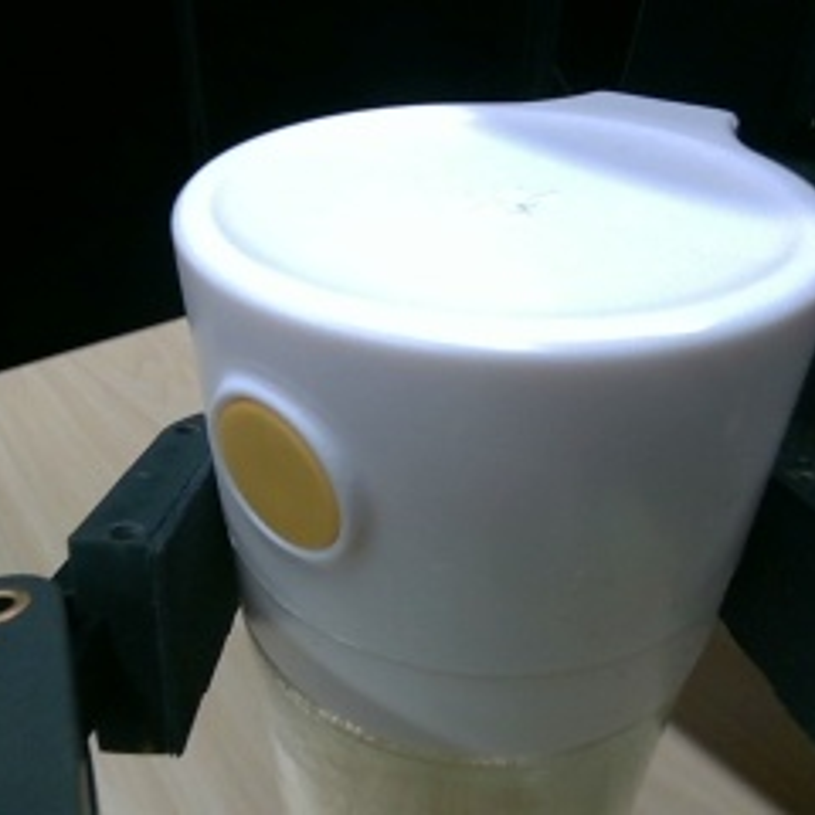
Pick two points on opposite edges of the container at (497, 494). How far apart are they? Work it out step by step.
True size ≈ 5.2 cm
Opposite edges: (218, 476), (774, 444)
Size in pixels = √((774 - 218)² + (476 - 444)²) = 557 px
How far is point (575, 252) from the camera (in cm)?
6.4
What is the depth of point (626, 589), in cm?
6.6
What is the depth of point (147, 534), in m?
0.071
